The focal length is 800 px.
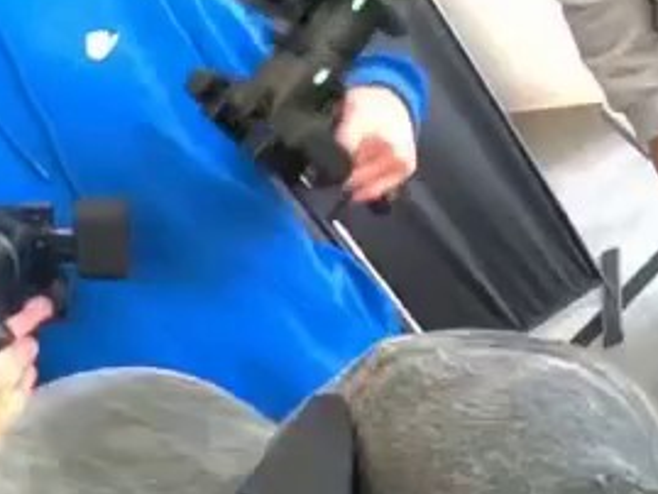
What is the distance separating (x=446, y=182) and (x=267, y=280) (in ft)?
5.390

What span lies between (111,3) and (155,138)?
0.367 feet

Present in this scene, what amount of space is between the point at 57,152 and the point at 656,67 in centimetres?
67.3

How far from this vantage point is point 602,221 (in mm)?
2807

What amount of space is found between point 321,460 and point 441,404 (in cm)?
1.5

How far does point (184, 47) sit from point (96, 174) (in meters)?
0.122

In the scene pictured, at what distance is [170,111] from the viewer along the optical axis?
1.940 ft

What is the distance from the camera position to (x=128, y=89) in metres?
0.585

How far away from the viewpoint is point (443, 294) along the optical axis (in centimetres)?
234.3

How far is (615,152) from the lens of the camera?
3.164 m

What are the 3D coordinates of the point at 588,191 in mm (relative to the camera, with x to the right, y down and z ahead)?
(972, -204, 3034)

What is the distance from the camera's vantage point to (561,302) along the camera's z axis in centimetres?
245.1

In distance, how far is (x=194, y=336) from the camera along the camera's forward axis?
1.954ft

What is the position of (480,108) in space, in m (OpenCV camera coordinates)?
(0.402, -0.367, 2.151)

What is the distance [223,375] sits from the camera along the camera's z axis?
598mm

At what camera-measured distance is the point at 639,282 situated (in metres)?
2.395

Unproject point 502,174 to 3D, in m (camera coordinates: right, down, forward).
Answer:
(0.481, -0.199, 2.239)
